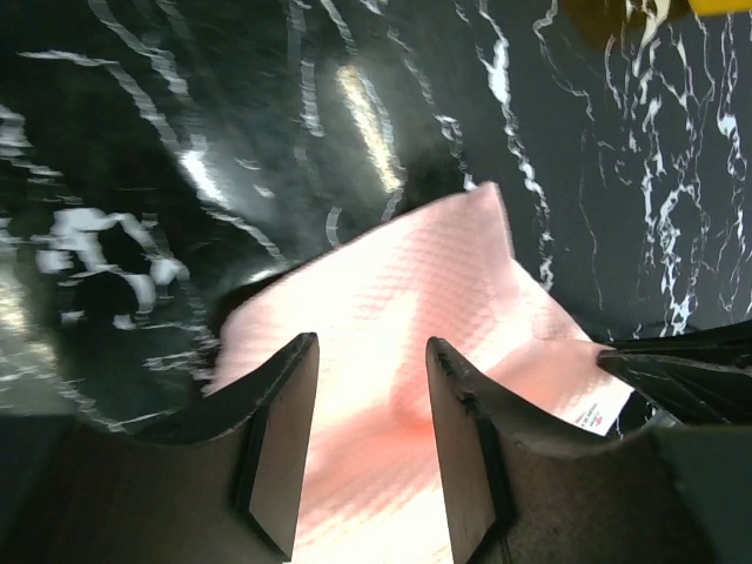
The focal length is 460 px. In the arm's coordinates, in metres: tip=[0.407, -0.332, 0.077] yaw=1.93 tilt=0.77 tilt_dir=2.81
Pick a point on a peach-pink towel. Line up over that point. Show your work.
Peach-pink towel: at (437, 273)
Going straight down, the gripper lands at: (300, 295)
Gap right in the picture ≈ 0.071 m
Gap up in the picture ≈ 0.002 m
Picture right, in the arm's axes = (cos(yaw), sin(yaw)) = (cos(1.93), sin(1.93)) = (-0.352, 0.936)
Picture up, in the arm's axes = (-sin(yaw), cos(yaw)) = (-0.936, -0.352)
Move = gap right · picture right + gap up · picture up = 0.071 · (-0.352, 0.936) + 0.002 · (-0.936, -0.352) = (-0.027, 0.066) m
Goal = tip + move = (0.407, -0.332) + (-0.027, 0.066) = (0.380, -0.266) m
Length of the move = √((-0.027)² + 0.066²) = 0.071 m
Lined up before moving (within 0.02 m)? 0.071 ≥ 0.02, so no
